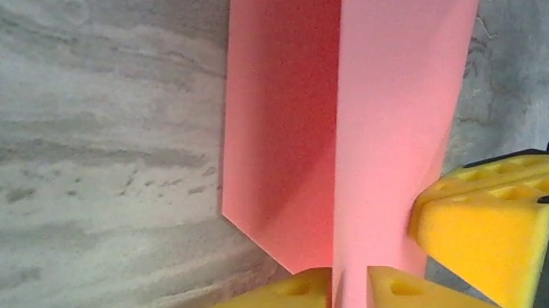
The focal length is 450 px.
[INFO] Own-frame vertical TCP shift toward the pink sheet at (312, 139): up
